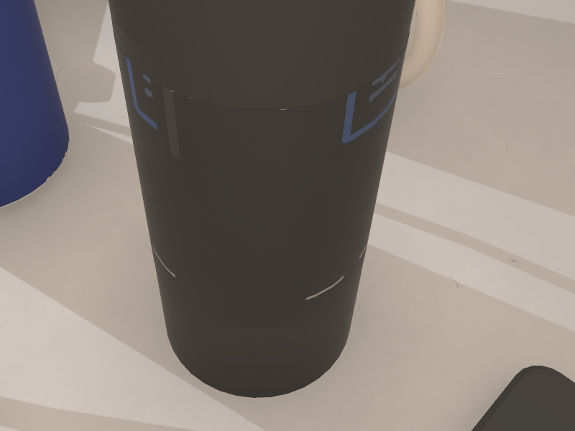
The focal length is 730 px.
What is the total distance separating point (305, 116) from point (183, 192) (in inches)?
1.37

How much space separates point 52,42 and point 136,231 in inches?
4.59

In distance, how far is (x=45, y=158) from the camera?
0.844 feet

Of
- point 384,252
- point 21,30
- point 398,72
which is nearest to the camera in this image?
point 398,72

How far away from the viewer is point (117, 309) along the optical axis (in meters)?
0.236

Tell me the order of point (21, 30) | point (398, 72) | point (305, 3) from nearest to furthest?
point (305, 3) < point (398, 72) < point (21, 30)

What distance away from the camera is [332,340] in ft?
0.688

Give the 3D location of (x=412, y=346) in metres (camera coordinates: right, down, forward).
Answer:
(0.039, 0.041, 0.231)

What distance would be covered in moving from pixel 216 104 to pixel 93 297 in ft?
0.422

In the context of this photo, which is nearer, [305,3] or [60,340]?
[305,3]

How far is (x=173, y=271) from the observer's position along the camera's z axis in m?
0.182

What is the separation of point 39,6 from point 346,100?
0.825 feet

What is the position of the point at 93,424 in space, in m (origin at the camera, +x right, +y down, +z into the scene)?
(-0.056, 0.060, 0.211)

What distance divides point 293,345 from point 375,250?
0.068 meters

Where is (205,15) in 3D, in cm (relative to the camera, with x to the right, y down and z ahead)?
(-1.3, -3.2, 11.6)

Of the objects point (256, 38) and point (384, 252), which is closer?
point (256, 38)

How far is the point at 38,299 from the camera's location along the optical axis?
237 millimetres

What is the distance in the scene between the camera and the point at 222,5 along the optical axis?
11.3 cm

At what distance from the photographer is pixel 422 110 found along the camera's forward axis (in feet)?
0.990

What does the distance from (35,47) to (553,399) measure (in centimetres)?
19.1

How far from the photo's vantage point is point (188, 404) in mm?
216

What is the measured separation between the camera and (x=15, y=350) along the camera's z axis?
0.225 meters
